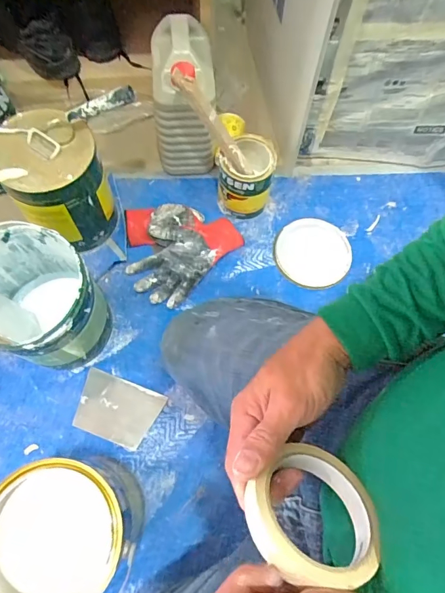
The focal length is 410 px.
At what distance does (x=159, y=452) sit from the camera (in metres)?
0.68

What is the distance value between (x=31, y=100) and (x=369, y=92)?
2.245ft

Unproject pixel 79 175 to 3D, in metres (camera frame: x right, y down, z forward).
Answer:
(-0.223, -0.188, 0.642)

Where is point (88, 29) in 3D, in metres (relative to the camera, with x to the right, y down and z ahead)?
(-0.259, -0.519, 0.800)

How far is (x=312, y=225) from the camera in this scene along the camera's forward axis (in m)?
0.85

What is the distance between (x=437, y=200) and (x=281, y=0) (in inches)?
20.06

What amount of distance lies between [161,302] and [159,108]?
34.1 centimetres

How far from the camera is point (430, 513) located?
229mm

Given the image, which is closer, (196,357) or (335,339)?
(335,339)

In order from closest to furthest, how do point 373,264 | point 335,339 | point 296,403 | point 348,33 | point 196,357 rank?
1. point 296,403
2. point 335,339
3. point 196,357
4. point 348,33
5. point 373,264

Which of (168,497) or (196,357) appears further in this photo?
(168,497)

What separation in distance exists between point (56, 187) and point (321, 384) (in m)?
0.51

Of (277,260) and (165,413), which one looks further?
(277,260)

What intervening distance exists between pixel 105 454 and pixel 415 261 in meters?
0.57

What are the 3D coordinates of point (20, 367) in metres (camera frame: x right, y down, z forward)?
(-0.352, 0.124, 0.720)

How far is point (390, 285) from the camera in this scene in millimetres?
337

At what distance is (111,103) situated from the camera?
2.000ft

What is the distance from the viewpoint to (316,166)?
0.92 meters

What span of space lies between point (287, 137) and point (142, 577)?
85.7cm

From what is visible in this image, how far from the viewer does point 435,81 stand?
0.73m

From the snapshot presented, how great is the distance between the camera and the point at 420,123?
31.81 inches

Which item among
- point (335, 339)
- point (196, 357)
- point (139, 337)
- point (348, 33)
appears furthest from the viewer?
point (139, 337)

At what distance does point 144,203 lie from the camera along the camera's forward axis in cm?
85.1
